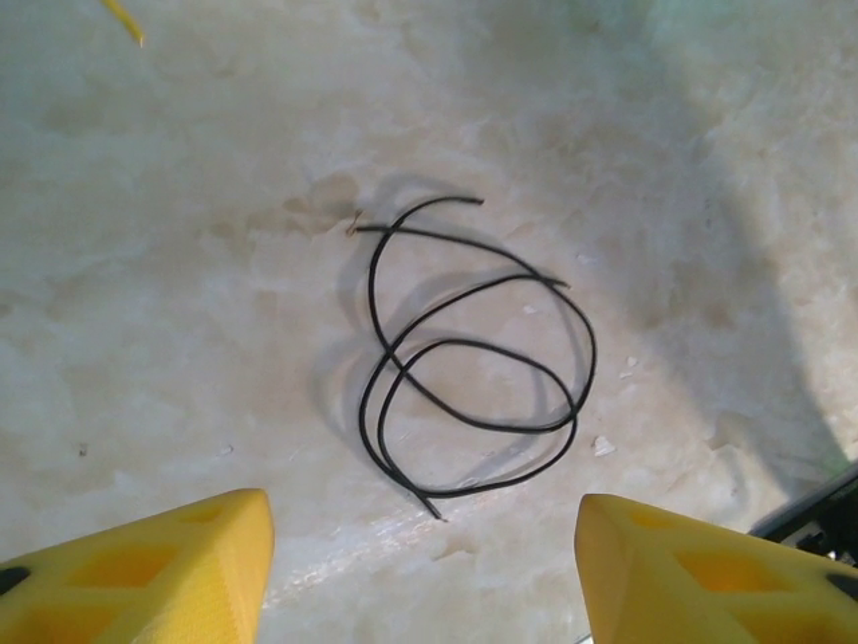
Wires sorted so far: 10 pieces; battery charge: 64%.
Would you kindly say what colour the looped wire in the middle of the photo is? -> Black
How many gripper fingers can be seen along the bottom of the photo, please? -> Two gripper fingers
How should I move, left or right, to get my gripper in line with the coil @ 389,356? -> left
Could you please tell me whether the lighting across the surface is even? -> No, the lighting is uneven, with brighter patches and soft shadows.
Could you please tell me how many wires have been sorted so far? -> 10 pieces
